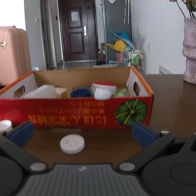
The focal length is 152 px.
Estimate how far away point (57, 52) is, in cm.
445.2
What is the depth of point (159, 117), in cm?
29.6
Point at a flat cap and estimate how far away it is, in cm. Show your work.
Location: (72, 143)
Edge pixels: (59, 146), (85, 142)
Size in the image = sqrt((85 - 59)^2 + (146 - 142)^2) = 26 px
Real size ≈ 4.2 cm
Distance from the camera = focal length * real size / size in the image = 152 * 4.2 / 26 = 24.6 cm
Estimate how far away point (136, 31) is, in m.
2.347
